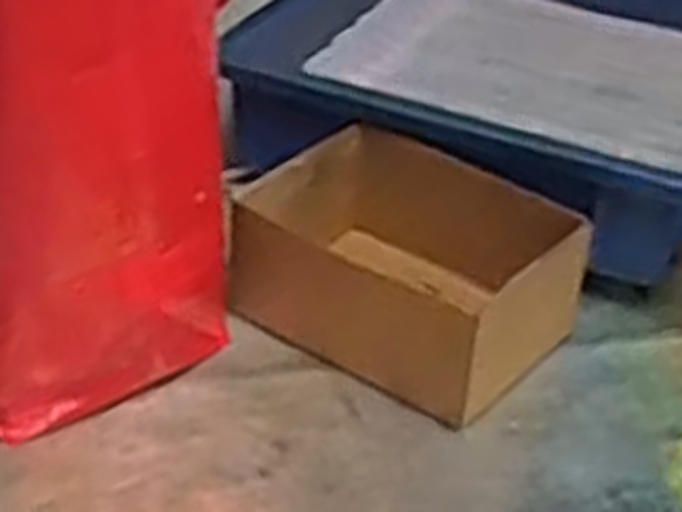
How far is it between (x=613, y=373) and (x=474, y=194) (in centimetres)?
11.6

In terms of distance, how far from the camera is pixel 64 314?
0.645m

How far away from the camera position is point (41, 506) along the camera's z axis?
63.0cm

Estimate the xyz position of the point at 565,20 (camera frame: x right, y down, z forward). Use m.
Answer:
(0.161, -0.169, 1.043)

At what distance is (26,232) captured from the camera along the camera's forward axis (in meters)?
0.616

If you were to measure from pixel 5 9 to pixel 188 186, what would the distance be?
0.477ft

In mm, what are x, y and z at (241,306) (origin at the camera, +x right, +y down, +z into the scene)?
(-50, 25, 741)

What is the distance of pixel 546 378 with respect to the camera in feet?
2.407

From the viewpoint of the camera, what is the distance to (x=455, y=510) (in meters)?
0.650

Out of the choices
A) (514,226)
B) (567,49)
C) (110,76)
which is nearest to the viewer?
(110,76)

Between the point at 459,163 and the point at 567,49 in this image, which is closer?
the point at 459,163

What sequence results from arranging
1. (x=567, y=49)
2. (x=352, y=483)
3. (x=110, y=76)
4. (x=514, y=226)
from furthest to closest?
(x=567, y=49) → (x=514, y=226) → (x=352, y=483) → (x=110, y=76)

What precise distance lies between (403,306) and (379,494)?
0.286 feet

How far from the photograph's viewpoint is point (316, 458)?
2.212ft

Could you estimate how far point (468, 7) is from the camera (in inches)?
41.60

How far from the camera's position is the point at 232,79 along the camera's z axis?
811 millimetres

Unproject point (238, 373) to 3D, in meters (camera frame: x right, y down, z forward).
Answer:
(-0.049, 0.057, 0.719)

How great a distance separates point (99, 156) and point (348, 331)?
16.4 cm

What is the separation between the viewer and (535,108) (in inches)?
37.09

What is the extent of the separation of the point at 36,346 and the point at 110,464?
63 mm

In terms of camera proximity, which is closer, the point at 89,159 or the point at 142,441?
the point at 89,159

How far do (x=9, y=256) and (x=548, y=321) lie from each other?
0.882 ft

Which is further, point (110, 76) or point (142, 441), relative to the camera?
point (142, 441)
